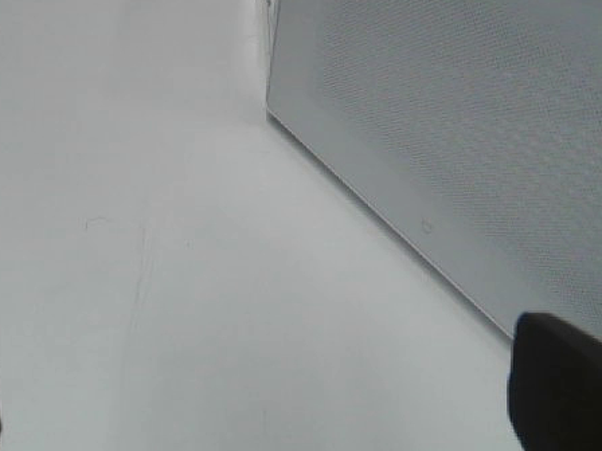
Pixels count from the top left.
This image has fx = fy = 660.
What is the depth value of the surface at x=168, y=110? -> 53.7 centimetres.
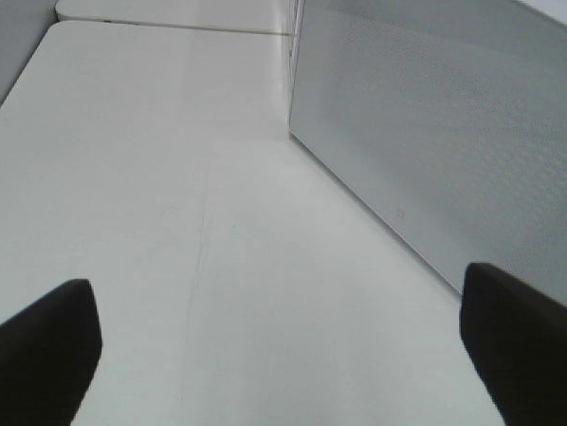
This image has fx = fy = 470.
What is the depth value of the surface at x=405, y=261? -> 44.6 centimetres.
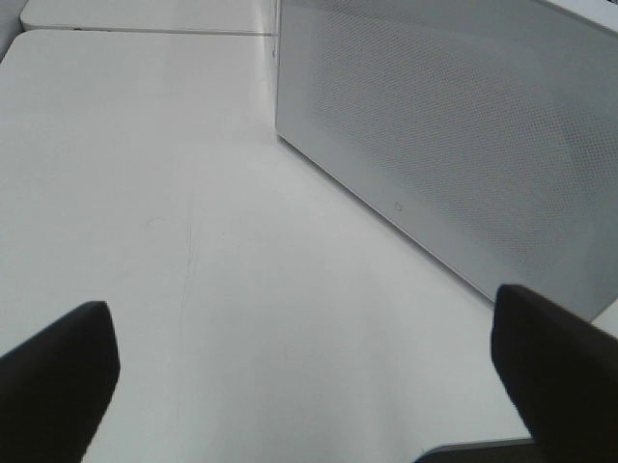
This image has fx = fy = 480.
What is the depth value of the table seen at x=144, y=193? -> 49.4 centimetres.
